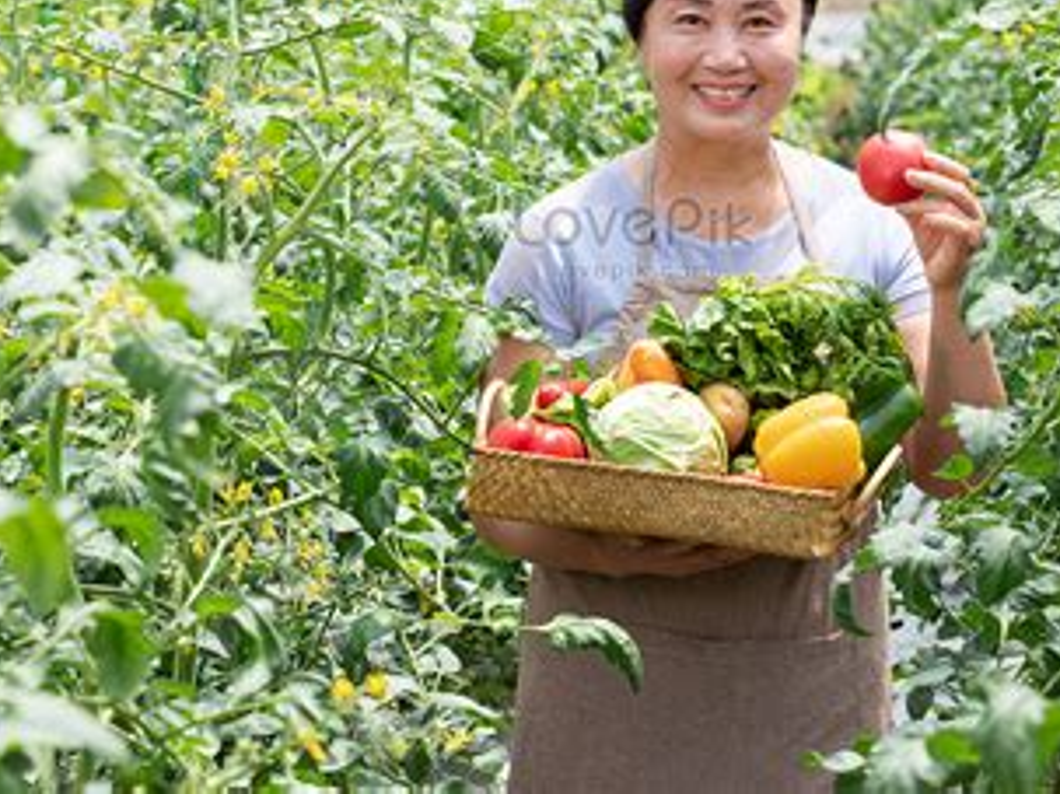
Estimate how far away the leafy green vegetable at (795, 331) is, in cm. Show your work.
Opposite edges: (647, 332), (897, 328)
Physical size: about 26.1 cm
Size in the image = sqrt((897 - 647)^2 + (332 - 328)^2) = 250 px
Focal length: about 2570 px
Distance = focal length * physical size / size in the image = 2570 * 26.1 / 250 = 268.3 cm
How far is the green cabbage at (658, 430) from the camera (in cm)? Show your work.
Opposite edges: (589, 423), (724, 435)
Physical size: about 13.1 cm
Size in the image = sqrt((724 - 589)^2 + (435 - 423)^2) = 136 px
Distance = focal length * physical size / size in the image = 2570 * 13.1 / 136 = 247.6 cm
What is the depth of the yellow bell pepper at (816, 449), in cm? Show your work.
Opposite edges: (754, 443), (863, 443)
Physical size: about 10.3 cm
Size in the image = 863 - 754 = 109 px
Distance = focal length * physical size / size in the image = 2570 * 10.3 / 109 = 242.9 cm
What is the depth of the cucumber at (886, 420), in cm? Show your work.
Opposite edges: (918, 390), (864, 457)
Physical size: about 8.7 cm
Size in the image = sqrt((918 - 864)^2 + (457 - 390)^2) = 86 px
Distance = focal length * physical size / size in the image = 2570 * 8.7 / 86 = 260.0 cm
